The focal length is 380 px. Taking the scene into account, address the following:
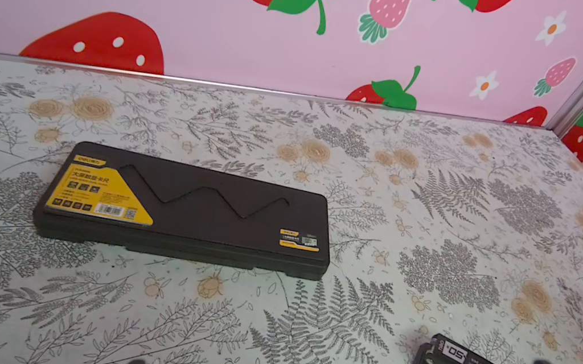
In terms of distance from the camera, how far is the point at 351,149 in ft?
1.757

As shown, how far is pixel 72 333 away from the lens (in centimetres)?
30.4

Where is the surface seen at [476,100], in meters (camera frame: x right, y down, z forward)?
(0.378, -0.155, 0.727)

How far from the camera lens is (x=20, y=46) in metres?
0.496

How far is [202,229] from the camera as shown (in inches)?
14.06

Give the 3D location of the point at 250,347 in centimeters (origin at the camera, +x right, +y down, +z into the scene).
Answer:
(-3.1, 12.6, 32.6)

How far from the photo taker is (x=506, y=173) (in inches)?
24.04

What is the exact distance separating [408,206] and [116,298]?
33.6cm

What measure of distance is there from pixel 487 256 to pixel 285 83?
1.239 ft

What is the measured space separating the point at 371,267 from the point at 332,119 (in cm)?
24.1

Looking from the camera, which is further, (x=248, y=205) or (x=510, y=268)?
(x=510, y=268)

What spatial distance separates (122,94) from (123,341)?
0.282 meters

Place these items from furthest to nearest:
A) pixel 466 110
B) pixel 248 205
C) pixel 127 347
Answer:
pixel 466 110, pixel 248 205, pixel 127 347

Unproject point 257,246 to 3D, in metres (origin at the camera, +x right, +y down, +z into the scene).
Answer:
(-0.029, 0.054, 0.359)

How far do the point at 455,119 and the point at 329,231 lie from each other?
403 millimetres

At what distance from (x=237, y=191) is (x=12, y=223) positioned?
17.9 centimetres

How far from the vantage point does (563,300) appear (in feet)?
1.479

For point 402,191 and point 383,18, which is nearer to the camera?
point 402,191

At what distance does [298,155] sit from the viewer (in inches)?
19.57

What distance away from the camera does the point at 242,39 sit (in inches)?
21.34

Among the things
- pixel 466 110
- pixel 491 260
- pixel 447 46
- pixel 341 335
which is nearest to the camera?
pixel 341 335

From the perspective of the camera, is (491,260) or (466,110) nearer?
(491,260)

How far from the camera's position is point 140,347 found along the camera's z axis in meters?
0.308
